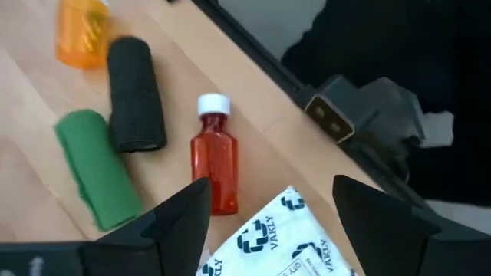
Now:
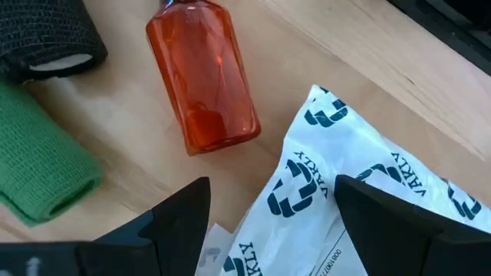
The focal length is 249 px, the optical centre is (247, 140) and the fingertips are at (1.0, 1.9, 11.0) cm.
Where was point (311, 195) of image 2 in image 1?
[263, 245]
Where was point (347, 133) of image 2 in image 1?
[300, 219]
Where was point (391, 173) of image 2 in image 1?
[317, 251]
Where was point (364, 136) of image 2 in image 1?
[308, 224]
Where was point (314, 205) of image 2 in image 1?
[263, 252]
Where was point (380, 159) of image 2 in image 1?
[314, 240]
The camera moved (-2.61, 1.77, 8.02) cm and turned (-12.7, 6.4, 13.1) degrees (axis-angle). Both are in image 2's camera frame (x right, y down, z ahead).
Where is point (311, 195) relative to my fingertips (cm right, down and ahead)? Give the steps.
In image 1: (263, 245)
Lens distortion: small
Corrected for the turn = (263, 245) rotated by (12.7, -6.4, -13.1) degrees = (251, 182)
Disparity in x = 251 - 311 = -60 px
Pixels from centre = 251 - 247 = 4 px
Depth = (focal length * move right - pixels from centre * move ahead) / disparity = (249 * (-2.61) - 4 * 8.02) / (-60) = (-649.89 - 32.08) / (-60) = -681.97 / (-60) = 11.4 cm
Right of the camera = (x - centre x) * depth / focal length = (311 - 247) * 11.4 / 249 = 2.9 cm
Down from the camera = (y - centre y) * depth / focal length = (195 - 140) * 11.4 / 249 = 2.5 cm
Offset = (right, down, depth) - fingertips = (2.9, 2.5, 11.4) - (1.0, 1.9, 11.0) = (1.9, 0.6, 0.4) cm
Between the fingers? yes
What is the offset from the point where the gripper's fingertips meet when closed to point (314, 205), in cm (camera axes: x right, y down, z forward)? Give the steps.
In image 1: (263, 252)
Lens distortion: small
Corrected for the turn = (263, 252) rotated by (12.7, -6.4, -13.1) degrees = (252, 188)
Disparity in x = 252 - 314 = -62 px
Pixels from centre = 252 - 247 = 5 px
Depth = (focal length * move right - pixels from centre * move ahead) / disparity = (249 * (-2.61) - 5 * 8.02) / (-62) = (-649.89 - 40.1) / (-62) = -689.99 / (-62) = 11.1 cm
Right of the camera = (x - centre x) * depth / focal length = (314 - 247) * 11.1 / 249 = 3.0 cm
Down from the camera = (y - centre y) * depth / focal length = (205 - 140) * 11.1 / 249 = 2.9 cm
Offset = (right, down, depth) - fingertips = (3.0, 2.9, 11.1) - (1.0, 1.9, 11.0) = (2.0, 1.0, 0.1) cm
Between the fingers? maybe
